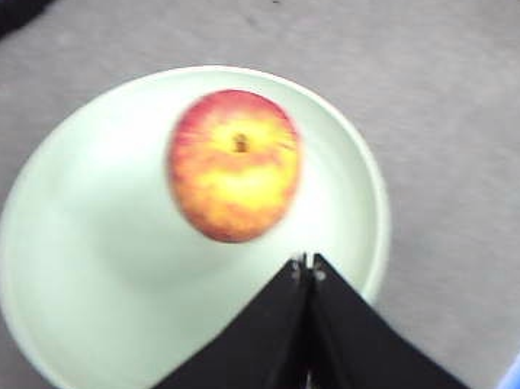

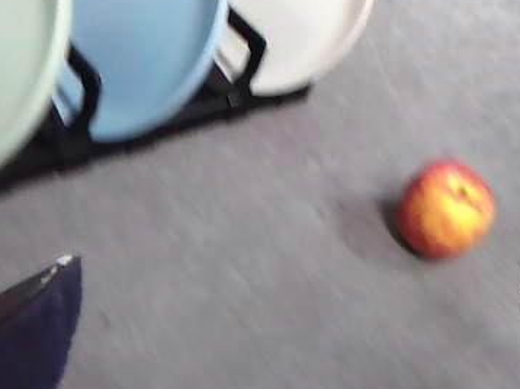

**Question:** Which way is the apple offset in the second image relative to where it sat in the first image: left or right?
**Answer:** right

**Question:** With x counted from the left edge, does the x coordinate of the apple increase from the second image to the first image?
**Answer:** no

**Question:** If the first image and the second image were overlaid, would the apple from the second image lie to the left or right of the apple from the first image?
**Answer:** right

